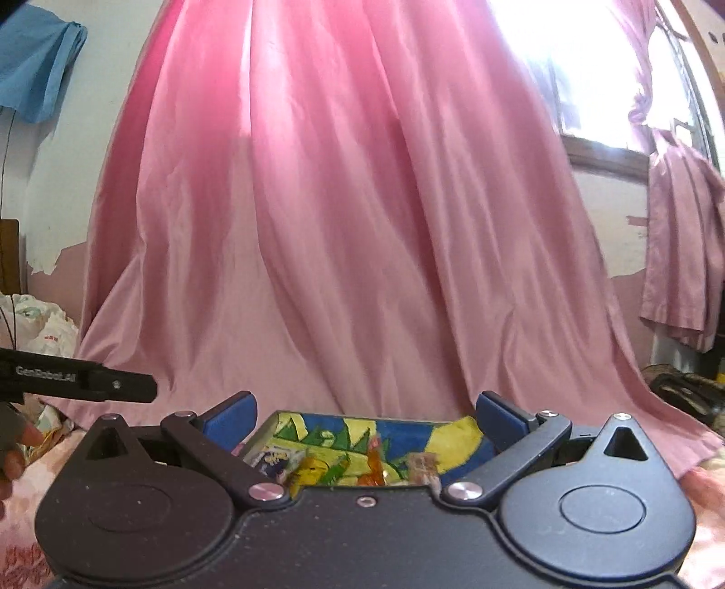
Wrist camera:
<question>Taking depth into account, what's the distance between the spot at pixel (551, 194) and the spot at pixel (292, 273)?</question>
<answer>432 mm</answer>
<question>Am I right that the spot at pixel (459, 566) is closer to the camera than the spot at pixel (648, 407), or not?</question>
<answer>Yep</answer>
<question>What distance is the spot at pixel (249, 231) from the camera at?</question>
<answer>649 mm</answer>
